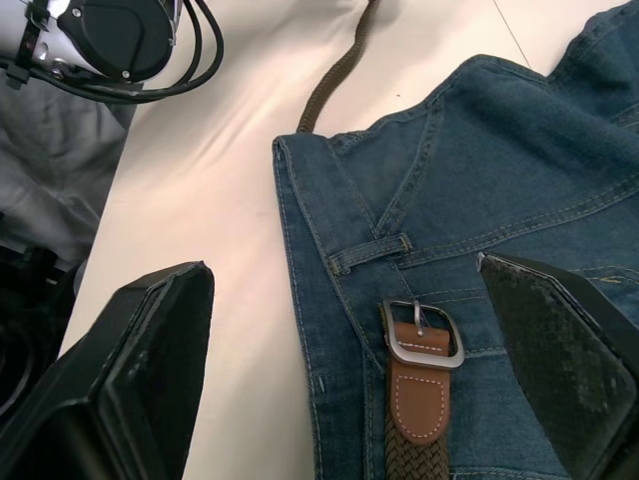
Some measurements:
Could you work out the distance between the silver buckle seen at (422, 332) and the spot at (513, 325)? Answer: 12.2 cm
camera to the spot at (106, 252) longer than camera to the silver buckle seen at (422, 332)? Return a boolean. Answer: true
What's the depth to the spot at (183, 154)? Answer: 35.5 cm
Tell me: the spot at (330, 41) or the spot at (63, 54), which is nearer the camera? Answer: the spot at (63, 54)
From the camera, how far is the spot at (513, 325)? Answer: 8.7 cm
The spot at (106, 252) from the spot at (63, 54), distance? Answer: 14.9 cm
